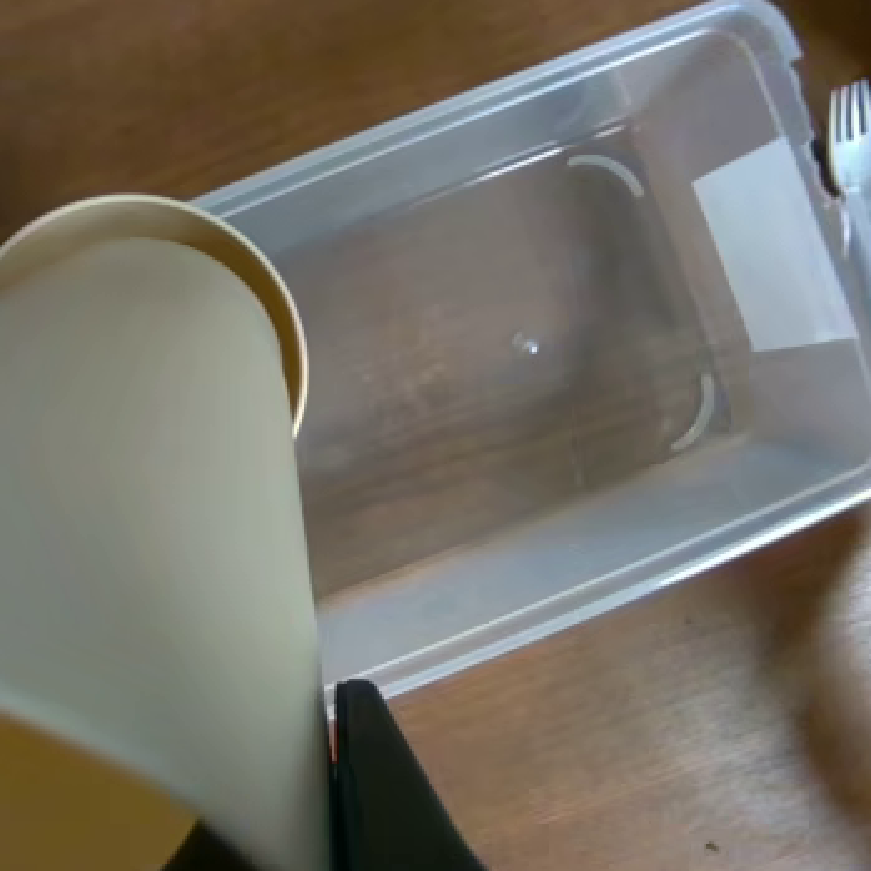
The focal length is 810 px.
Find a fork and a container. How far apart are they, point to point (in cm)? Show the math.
Fork: pixel (859, 170), depth ≈ 37.8 cm
Container: pixel (610, 405), depth ≈ 38.6 cm
Offset across the image ≈ 16.0 cm
Depth offset = 38.6 − 37.8 = 0.8 cm
Straight-line distance = √(offset across the image² + depth offset²) = √(16.0² + 0.8²) = 16.0 cm
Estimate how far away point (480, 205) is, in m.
0.380
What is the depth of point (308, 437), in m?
0.382
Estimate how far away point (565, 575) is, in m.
0.315
